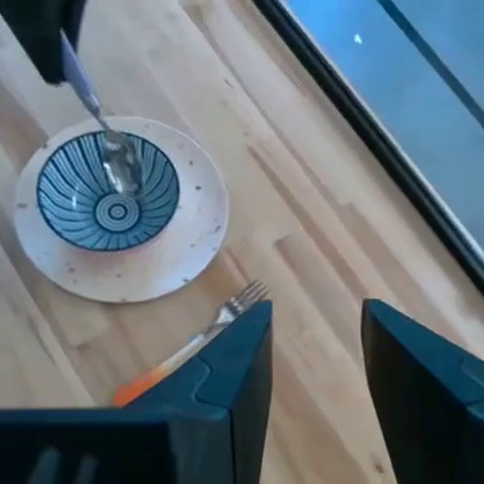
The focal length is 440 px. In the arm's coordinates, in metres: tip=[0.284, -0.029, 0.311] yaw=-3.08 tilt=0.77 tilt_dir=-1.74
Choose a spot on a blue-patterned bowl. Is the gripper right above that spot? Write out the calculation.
Blue-patterned bowl: at (104, 221)
Where the gripper would land: (213, 393)
Error right in the picture: about -0.119 m
Error up in the picture: about 0.156 m
Picture right, in the arm's axes = (cos(yaw), sin(yaw)) = (cos(-3.08), sin(-3.08)) = (-0.998, -0.062)
Picture up, in the arm's axes = (-sin(yaw), cos(yaw)) = (0.062, -0.998)
Move = error right * picture right + error up * picture up = -0.119 * (-0.998, -0.062) + 0.156 * (0.062, -0.998) = (0.128, -0.148) m
New position = tip + move = (0.284, -0.029) + (0.128, -0.148) = (0.412, -0.177) m
Distance to move = sqrt(0.128^2 + (-0.148)^2) = 0.196 m
Lined up (within 0.02 m)? 0.196 >= 0.02, so no
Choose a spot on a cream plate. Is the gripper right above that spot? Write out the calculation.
Cream plate: at (133, 274)
Where the gripper would land: (213, 393)
Error right in the picture: about -0.086 m
Error up in the picture: about 0.106 m
Picture right, in the arm's axes = (cos(yaw), sin(yaw)) = (cos(-3.08), sin(-3.08)) = (-0.998, -0.062)
Picture up, in the arm's axes = (-sin(yaw), cos(yaw)) = (0.062, -0.998)
Move = error right * picture right + error up * picture up = -0.086 * (-0.998, -0.062) + 0.106 * (0.062, -0.998) = (0.092, -0.100) m
New position = tip + move = (0.284, -0.029) + (0.092, -0.100) = (0.376, -0.129) m
Distance to move = sqrt(0.092^2 + (-0.100)^2) = 0.136 m
Lined up (within 0.02 m)? 0.136 >= 0.02, so no
